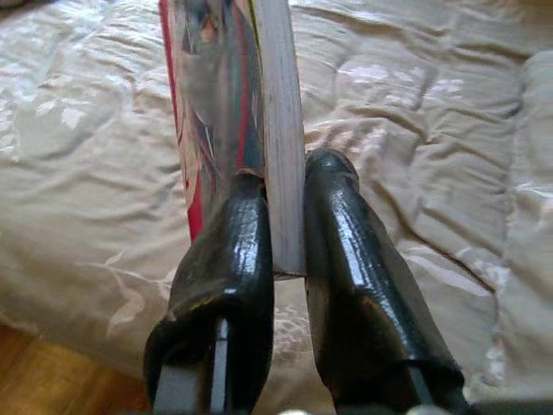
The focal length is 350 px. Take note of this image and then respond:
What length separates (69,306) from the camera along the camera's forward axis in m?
0.378

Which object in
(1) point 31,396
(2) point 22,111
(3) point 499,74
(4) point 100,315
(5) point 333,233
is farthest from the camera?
(1) point 31,396

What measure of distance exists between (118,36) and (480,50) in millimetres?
618

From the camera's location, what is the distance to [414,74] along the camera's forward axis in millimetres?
566

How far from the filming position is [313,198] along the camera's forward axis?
0.238 ft

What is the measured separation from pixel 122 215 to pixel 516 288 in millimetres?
418

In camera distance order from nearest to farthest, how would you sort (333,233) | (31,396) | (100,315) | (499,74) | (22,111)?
(333,233) → (100,315) → (22,111) → (499,74) → (31,396)

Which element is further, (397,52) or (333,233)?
(397,52)

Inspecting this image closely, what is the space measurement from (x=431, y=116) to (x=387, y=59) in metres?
0.137

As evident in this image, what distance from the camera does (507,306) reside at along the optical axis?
32.0 cm

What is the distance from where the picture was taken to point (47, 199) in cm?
40.8

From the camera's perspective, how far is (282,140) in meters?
0.076

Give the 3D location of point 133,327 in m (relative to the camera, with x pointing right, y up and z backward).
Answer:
(-0.147, -0.128, -0.362)

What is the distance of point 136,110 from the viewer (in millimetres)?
491

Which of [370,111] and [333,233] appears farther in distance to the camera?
[370,111]

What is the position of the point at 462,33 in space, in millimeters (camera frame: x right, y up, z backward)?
(339, 308, -617)

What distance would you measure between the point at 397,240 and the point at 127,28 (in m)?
0.556

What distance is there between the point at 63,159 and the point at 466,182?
0.518 meters

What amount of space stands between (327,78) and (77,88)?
378 mm

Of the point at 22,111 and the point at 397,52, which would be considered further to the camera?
the point at 397,52

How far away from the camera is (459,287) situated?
0.364 m

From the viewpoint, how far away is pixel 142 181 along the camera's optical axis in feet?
1.404

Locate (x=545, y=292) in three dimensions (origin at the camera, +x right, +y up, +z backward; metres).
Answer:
(0.235, -0.076, -0.298)
